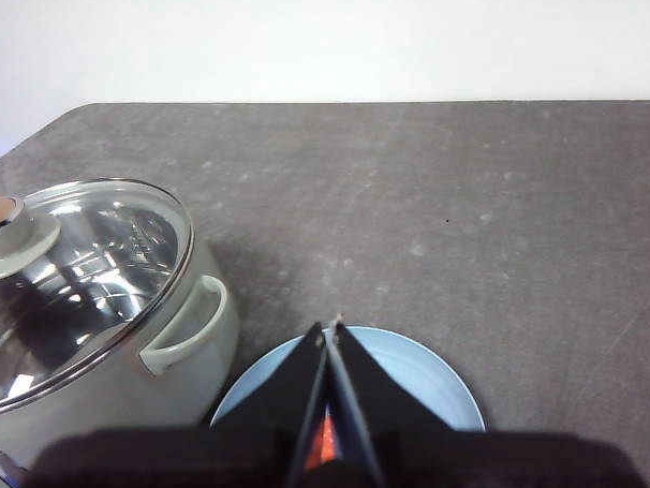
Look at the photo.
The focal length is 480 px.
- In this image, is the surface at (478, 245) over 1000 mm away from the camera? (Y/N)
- N
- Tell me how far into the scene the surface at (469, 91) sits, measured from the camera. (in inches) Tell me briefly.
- Seen from the camera, the surface at (469, 91) lies at a depth of 29.0 in.
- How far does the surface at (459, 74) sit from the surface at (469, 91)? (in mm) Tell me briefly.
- From the surface at (469, 91) to the surface at (459, 74) it is 31 mm.
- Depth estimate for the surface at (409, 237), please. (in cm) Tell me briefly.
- The camera sees the surface at (409, 237) at a depth of 52.6 cm.
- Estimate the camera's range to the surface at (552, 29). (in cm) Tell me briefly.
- From the viewpoint of this photo, the surface at (552, 29) is 64.5 cm away.
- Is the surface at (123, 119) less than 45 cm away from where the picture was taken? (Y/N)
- N
